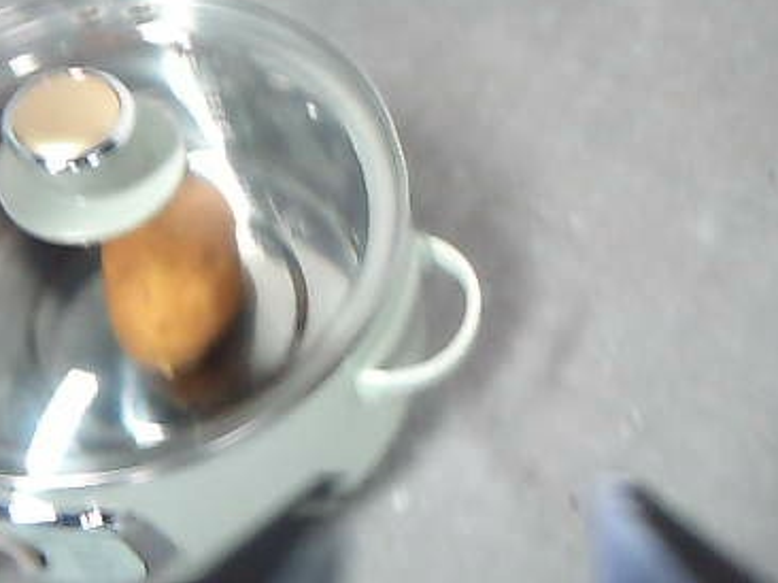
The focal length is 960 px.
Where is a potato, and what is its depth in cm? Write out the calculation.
Pixel: (173, 271)
Endpoints: (115, 332), (235, 236)
Size in the image = √((235 − 115)² + (332 − 236)²) = 154 px
Real size ≈ 6.6 cm
Depth = focal length × real size / size in the image = 960 × 6.6 / 154 = 41.1 cm
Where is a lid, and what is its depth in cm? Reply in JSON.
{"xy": [107, 228], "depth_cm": 35.2}
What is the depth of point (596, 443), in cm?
49.1
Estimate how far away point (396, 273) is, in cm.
38.4
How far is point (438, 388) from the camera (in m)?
0.505
